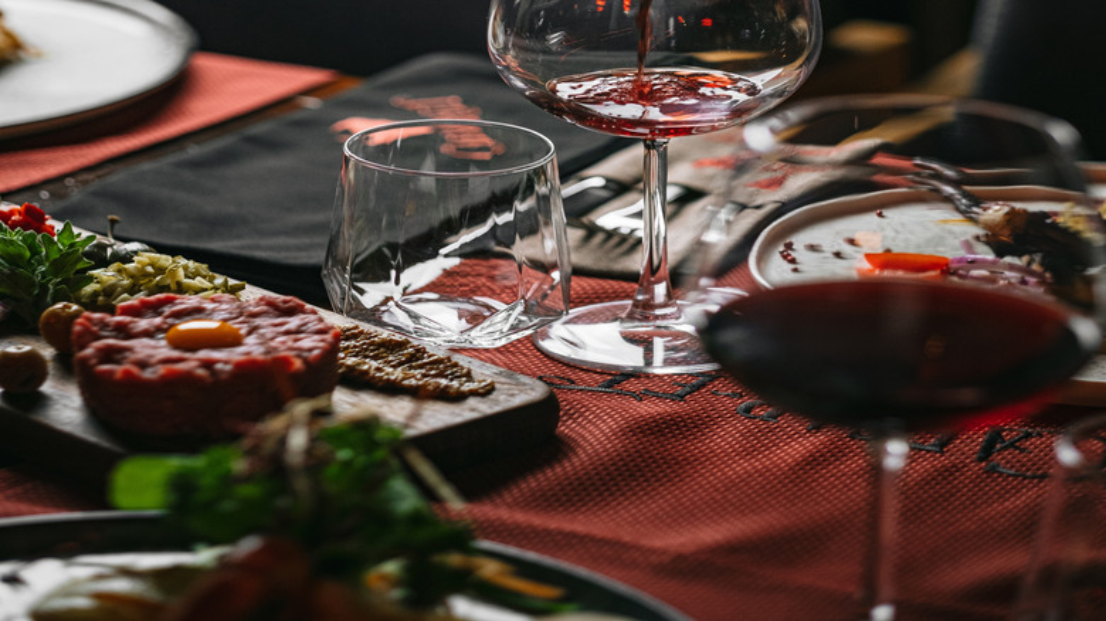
the red wine in glass at (899, 352) → the empty drinking glass at (448, 231) length = 24.4 cm.
the empty drinking glass at (448, 231)/the red wine in glass at (899, 352) closer to camera = The red wine in glass.
the empty drinking glass at (448, 231) grasp width = 8.8 cm.
